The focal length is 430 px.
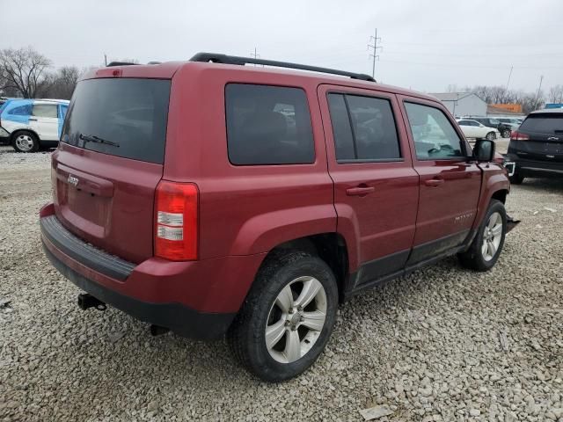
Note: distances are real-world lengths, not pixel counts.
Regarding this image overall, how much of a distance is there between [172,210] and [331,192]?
99 centimetres

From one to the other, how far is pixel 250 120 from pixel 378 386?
1.77 meters

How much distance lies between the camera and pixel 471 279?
4305 mm

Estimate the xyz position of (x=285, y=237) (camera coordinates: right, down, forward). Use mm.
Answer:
(22, 148, 2350)

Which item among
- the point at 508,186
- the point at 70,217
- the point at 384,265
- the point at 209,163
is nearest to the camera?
the point at 209,163

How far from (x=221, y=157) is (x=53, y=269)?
285 cm

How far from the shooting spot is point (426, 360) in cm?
288

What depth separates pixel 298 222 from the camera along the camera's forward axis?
2.39 m

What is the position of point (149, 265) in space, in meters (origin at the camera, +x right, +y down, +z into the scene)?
(-0.64, 0.27, 2.08)

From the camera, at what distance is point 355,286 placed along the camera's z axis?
298cm

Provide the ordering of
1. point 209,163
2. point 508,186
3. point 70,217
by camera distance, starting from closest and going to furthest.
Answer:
1. point 209,163
2. point 70,217
3. point 508,186

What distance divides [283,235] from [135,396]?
4.16 ft

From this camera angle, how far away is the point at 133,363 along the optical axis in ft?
8.99

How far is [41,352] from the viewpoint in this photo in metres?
2.79

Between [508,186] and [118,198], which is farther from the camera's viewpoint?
[508,186]

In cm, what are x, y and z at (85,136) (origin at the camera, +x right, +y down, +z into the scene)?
(-121, -46, 263)

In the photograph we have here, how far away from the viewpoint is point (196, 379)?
8.57ft

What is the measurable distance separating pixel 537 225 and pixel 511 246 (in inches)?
56.3

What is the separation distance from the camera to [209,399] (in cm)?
245

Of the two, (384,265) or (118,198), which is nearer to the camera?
(118,198)

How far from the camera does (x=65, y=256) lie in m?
2.53

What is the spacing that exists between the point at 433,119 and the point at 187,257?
8.56 ft

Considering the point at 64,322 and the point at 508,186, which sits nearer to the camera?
the point at 64,322
